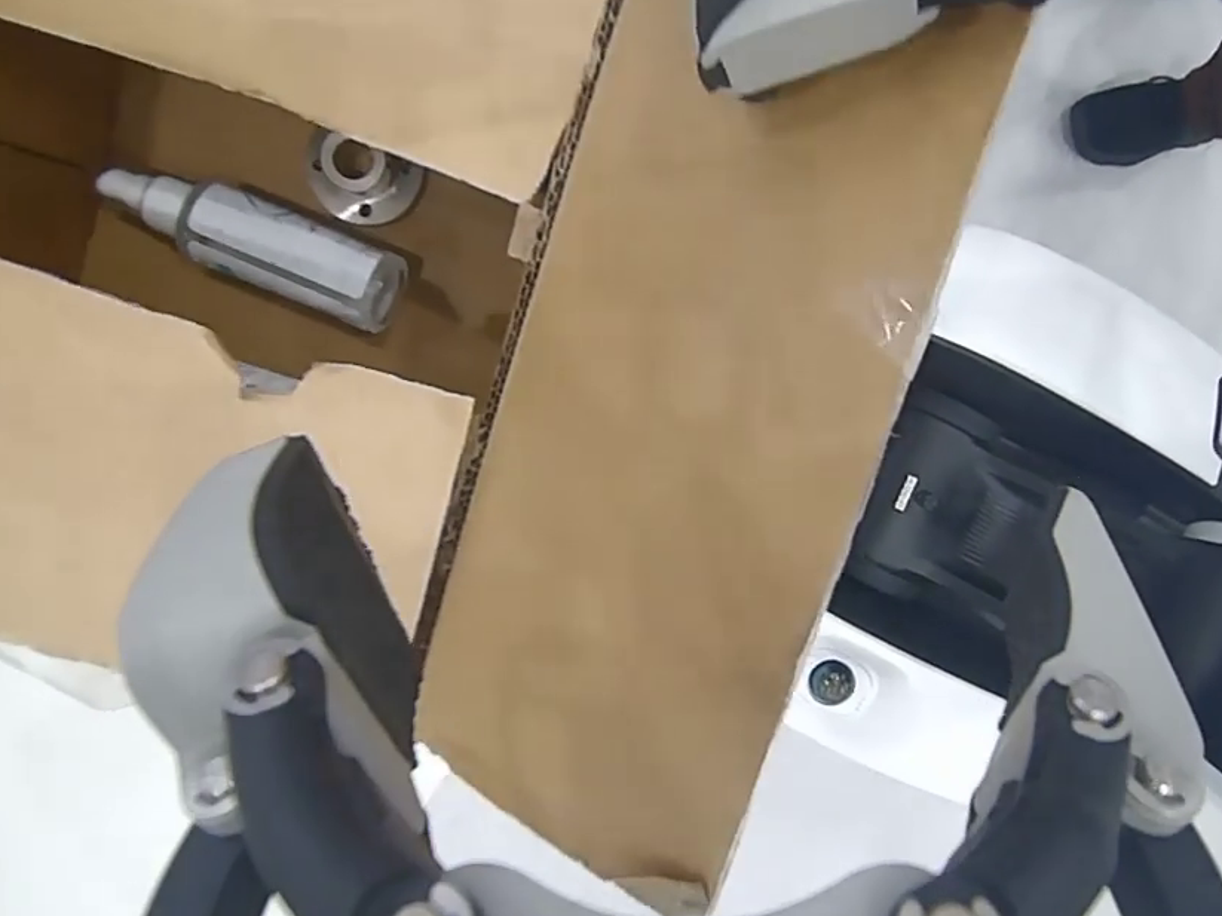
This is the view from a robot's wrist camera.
Roughly how long would you say the grey cylinder is?

14.5 centimeters

In this picture, how far from the camera is the round metal flange?

34.1 centimeters

